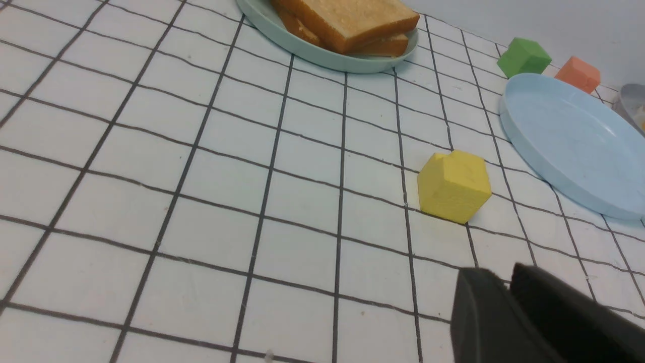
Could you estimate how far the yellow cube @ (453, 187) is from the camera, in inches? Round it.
12 in
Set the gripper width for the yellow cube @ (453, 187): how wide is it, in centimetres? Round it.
5 cm
